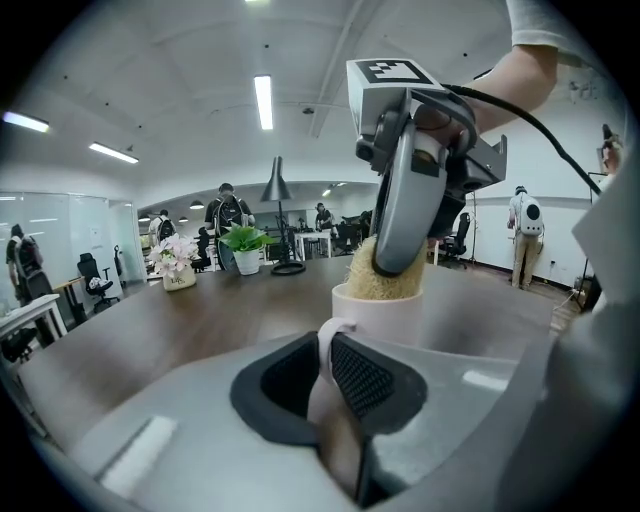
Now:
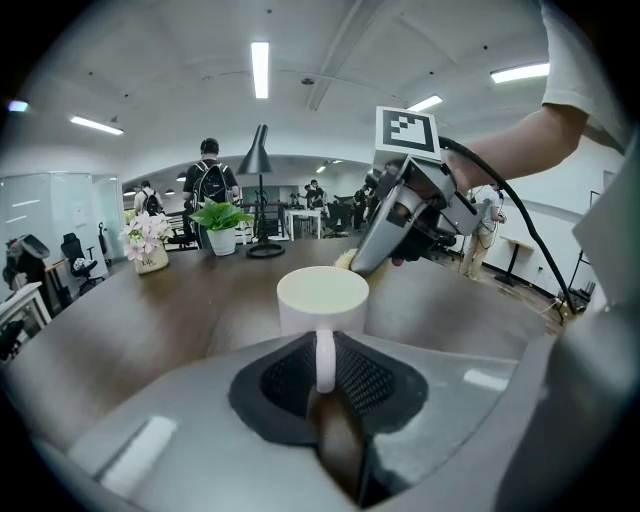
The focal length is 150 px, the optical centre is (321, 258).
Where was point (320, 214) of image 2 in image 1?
[329, 235]
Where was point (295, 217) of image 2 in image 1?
[305, 240]
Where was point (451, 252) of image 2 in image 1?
[462, 260]
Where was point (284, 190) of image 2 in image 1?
[292, 215]
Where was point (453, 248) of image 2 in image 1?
[464, 256]
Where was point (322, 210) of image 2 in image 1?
[331, 231]
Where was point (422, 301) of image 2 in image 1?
[434, 298]
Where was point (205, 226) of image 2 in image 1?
[233, 248]
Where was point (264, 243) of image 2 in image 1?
[285, 262]
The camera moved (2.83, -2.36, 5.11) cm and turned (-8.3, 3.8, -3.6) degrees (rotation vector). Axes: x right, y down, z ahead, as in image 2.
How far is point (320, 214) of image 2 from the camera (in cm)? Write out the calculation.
In image 1: (329, 235)
Lens distortion: small
Corrected for the turn = (329, 235) rotated by (8.3, -3.8, 3.6) degrees = (321, 212)
Parallax in y = 212 - 214 = -2 px, too small to triangulate
Depth ≈ 355.7 cm
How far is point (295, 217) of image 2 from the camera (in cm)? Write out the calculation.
In image 1: (305, 240)
Lens distortion: small
Corrected for the turn = (305, 240) rotated by (8.3, -3.8, 3.6) degrees = (296, 216)
Parallax in x = 296 - 295 = 1 px, too small to triangulate
Depth ≈ 385.1 cm
